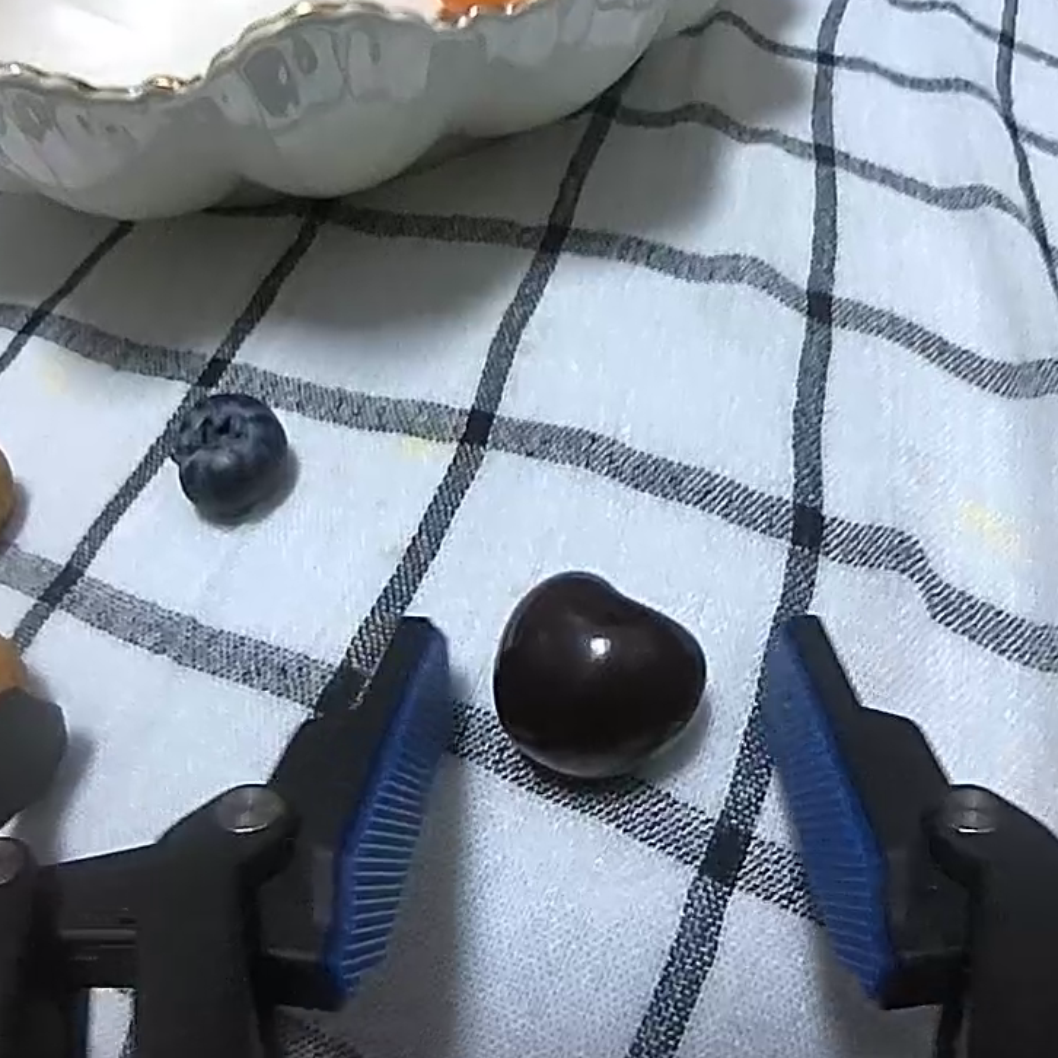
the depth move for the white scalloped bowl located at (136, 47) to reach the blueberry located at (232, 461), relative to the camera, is closer
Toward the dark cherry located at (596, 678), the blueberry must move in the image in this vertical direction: down.
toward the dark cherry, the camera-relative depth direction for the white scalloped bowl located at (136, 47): closer
